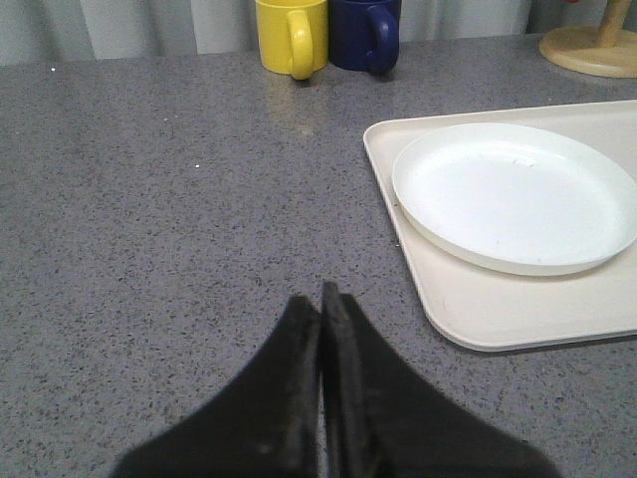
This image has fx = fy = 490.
> Find the distance between the spot at pixel <489, 205> and the camera. Give it in cm. Round it.
39 centimetres.
> Which of these is closer to the viewer: the spot at pixel <227, 124> or the spot at pixel <385, 166>?
The spot at pixel <385, 166>.
> How far is the spot at pixel <396, 358> located from the spot at pixel <489, 205>? Give it in cm. Round it.
33 centimetres.
> Is distance camera to the spot at pixel <439, 205> smaller than 90 centimetres?
Yep.
